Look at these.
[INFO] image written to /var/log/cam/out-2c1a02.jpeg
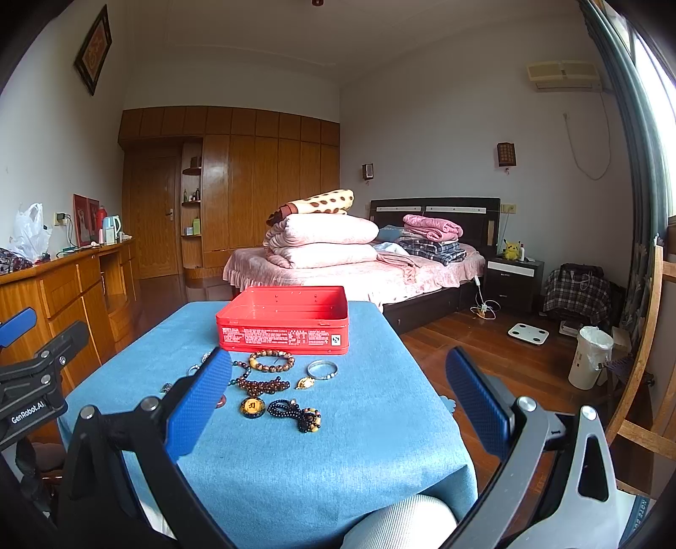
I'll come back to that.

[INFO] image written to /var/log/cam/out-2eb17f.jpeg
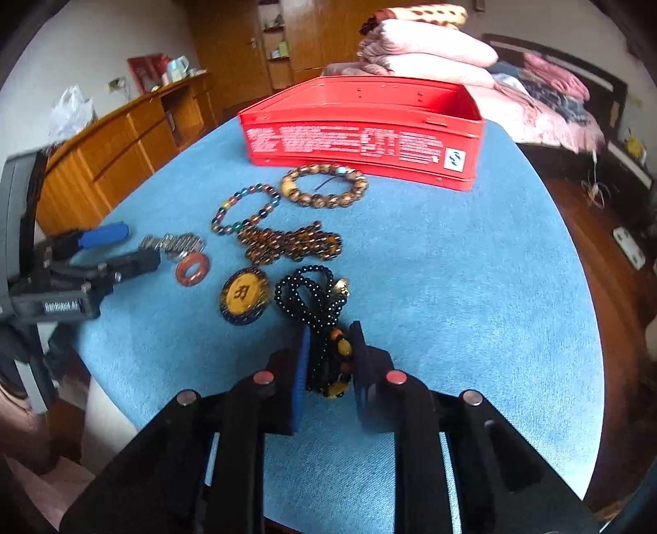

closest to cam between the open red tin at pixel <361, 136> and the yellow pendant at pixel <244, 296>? the yellow pendant
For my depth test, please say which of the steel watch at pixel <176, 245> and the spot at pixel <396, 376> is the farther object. the steel watch at pixel <176, 245>
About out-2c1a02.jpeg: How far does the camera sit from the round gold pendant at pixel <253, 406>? 295 mm
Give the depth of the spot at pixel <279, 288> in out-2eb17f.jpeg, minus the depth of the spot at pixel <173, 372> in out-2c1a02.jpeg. -211 mm
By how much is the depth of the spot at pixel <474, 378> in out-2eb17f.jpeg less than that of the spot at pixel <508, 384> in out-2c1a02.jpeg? 915 mm
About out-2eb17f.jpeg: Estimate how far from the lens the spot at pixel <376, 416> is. 69 mm
